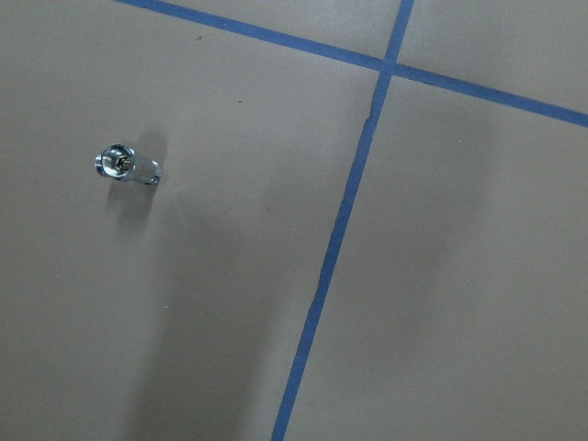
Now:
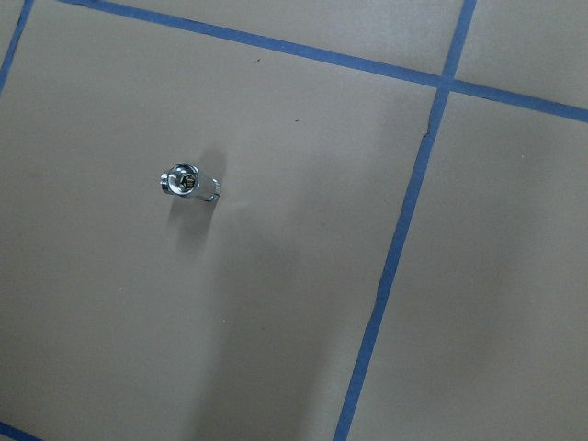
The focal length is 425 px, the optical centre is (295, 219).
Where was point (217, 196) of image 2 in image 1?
[157, 179]
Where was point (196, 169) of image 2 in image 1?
[131, 151]
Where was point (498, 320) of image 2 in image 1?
[434, 300]
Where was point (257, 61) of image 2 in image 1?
[198, 38]
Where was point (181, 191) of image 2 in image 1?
[116, 174]
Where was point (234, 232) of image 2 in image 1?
[176, 216]
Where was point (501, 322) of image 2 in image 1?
[437, 302]
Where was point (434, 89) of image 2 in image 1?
[376, 73]
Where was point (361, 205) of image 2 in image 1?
[304, 189]
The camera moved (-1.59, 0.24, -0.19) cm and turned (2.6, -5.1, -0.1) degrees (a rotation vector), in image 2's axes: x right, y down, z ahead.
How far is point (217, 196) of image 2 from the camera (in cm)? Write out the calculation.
In image 1: (157, 179)
Lens distortion: small
With the camera's turn undone = (157, 179) rotated by (-2.6, 5.1, 0.1) degrees = (198, 199)
Parallax in x = 198 - 217 = -19 px
Pixels from centre = 198 - 295 = -97 px
Depth = (focal length * move right - pixels from centre * move ahead) / parallax = (425 * (-1.59) - (-97) * (-0.19)) / (-19) = (-675.75 - 18.43) / (-19) = -694.18 / (-19) = 36.5 cm
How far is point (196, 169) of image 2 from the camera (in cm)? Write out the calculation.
In image 1: (131, 151)
Lens distortion: small
With the camera's turn undone = (131, 151) rotated by (-2.6, 5.1, 0.1) degrees = (174, 172)
Parallax in x = 174 - 196 = -22 px
Pixels from centre = 174 - 295 = -121 px
Depth = (focal length * move right - pixels from centre * move ahead) / parallax = (425 * (-1.59) - (-121) * (-0.19)) / (-22) = (-675.75 - 22.99) / (-22) = -698.74 / (-22) = 31.8 cm
